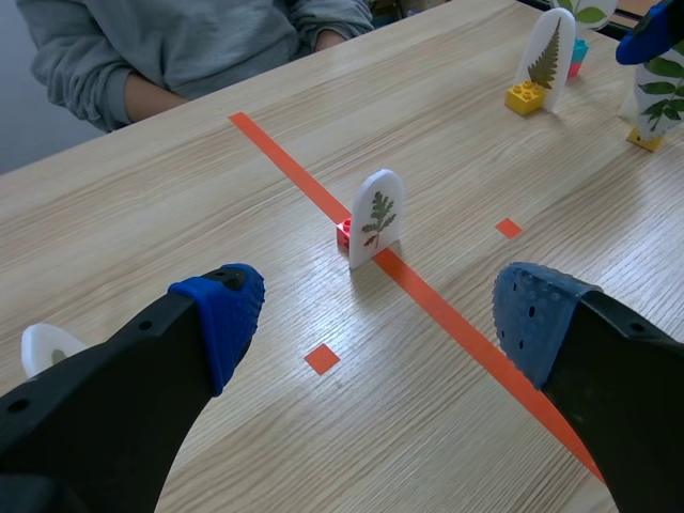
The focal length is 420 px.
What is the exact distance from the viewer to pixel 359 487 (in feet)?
0.884

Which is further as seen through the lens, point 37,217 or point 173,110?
point 173,110

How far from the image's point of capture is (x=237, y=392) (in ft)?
1.012

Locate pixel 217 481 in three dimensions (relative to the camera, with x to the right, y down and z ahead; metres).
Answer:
(-0.084, 0.142, 0.272)

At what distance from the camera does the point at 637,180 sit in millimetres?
438

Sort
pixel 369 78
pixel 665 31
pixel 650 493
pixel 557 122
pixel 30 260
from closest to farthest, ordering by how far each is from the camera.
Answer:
pixel 650 493 → pixel 665 31 → pixel 30 260 → pixel 557 122 → pixel 369 78

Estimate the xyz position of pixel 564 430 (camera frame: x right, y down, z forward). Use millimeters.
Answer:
(151, 114, 287)

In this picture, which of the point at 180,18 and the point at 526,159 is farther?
the point at 180,18

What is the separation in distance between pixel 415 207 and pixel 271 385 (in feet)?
0.722

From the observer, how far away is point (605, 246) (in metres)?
0.385

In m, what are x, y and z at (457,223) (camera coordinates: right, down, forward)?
(0.108, -0.040, 0.405)

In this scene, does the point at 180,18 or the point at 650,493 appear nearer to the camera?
the point at 650,493

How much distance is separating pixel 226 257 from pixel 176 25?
0.467m

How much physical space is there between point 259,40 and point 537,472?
2.390 ft

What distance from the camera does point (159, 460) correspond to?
86mm

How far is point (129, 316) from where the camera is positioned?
1.143 feet

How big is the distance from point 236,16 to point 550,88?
492 mm

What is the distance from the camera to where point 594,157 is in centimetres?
46.1

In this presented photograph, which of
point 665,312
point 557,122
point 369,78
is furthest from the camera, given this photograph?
point 369,78

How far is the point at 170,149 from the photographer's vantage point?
1.576 ft

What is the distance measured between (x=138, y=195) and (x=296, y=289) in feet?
0.693

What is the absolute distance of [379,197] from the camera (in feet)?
1.063
